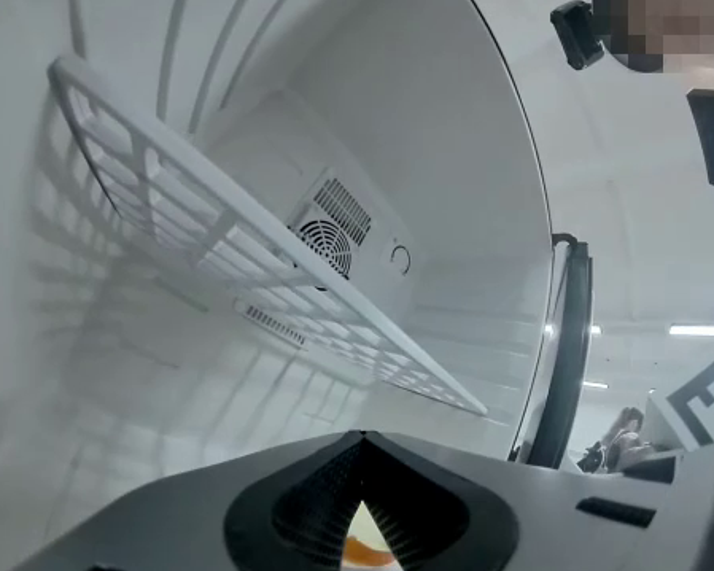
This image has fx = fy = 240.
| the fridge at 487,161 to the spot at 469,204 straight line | 6.5 centimetres. |
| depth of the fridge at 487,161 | 23.2 centimetres. |
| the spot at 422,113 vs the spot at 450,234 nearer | The spot at 422,113. |
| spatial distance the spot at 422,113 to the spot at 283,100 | 15.6 centimetres. |
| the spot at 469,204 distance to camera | 29.0 centimetres. |
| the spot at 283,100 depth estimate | 24.4 centimetres. |
